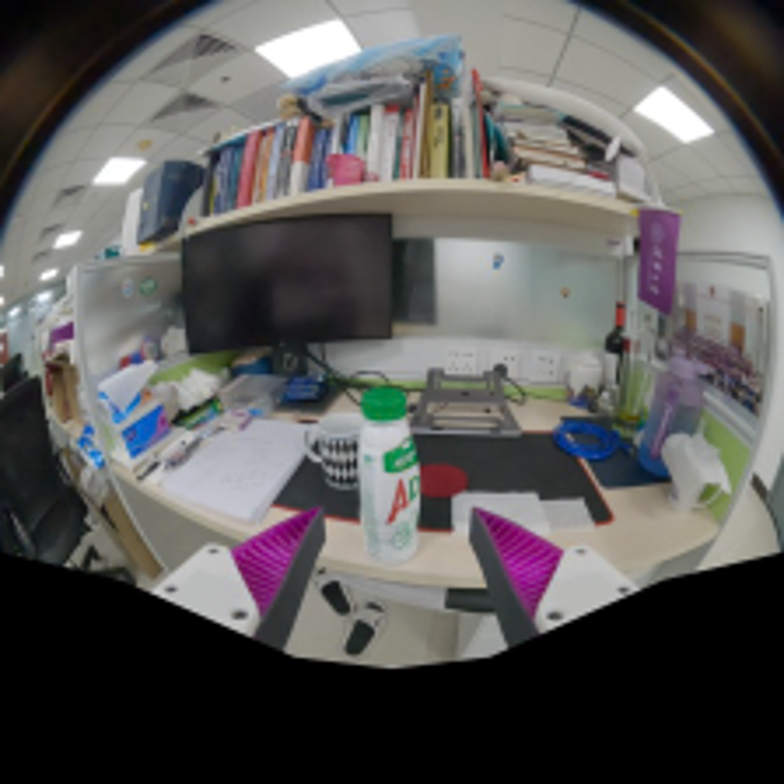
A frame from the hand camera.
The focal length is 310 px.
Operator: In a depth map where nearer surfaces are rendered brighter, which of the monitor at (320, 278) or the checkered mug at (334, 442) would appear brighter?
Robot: The checkered mug.
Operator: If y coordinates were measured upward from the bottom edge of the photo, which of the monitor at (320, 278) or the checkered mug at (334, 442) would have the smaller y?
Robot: The checkered mug.
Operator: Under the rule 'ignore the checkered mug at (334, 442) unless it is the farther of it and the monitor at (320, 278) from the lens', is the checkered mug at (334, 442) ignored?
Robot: Yes.
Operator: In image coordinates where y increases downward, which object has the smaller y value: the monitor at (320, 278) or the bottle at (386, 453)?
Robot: The monitor.
